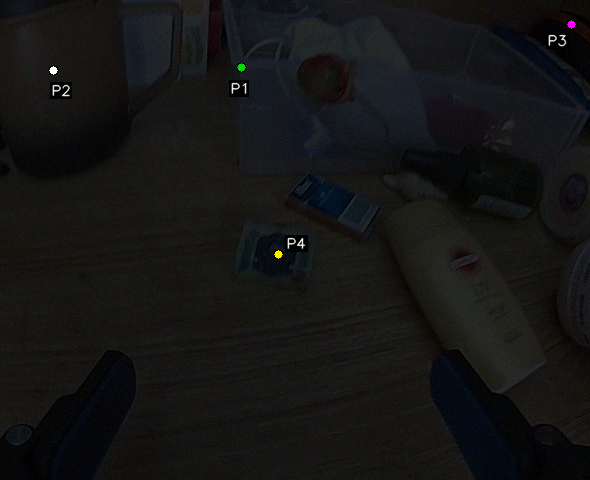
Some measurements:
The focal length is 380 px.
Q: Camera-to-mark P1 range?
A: 6.4 inches
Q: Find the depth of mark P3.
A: 14.1 inches
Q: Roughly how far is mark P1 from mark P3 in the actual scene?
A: 19.6 inches
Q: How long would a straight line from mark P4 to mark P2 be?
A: 5.8 inches
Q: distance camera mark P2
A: 5.9 inches
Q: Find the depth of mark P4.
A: 6.7 inches
